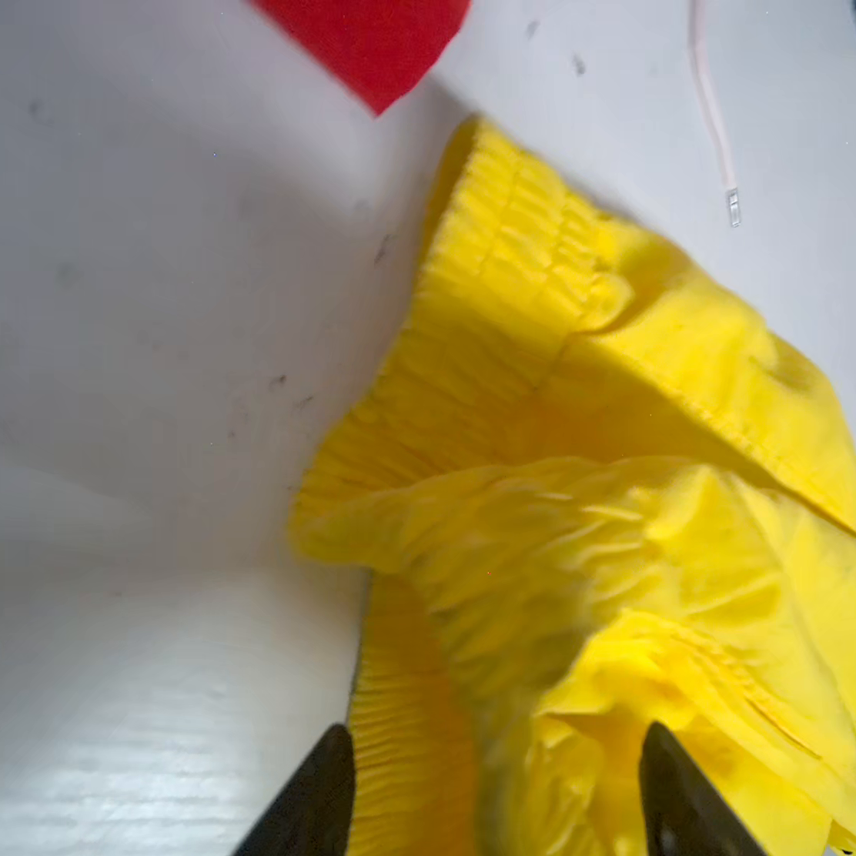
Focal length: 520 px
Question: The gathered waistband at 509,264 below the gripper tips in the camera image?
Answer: No.

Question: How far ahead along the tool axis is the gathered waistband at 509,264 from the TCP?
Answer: Around 0.081m.

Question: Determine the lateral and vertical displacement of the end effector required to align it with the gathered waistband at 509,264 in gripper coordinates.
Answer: 0.006m to the right, then 0.067m up.

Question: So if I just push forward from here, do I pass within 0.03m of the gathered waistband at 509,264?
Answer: No.

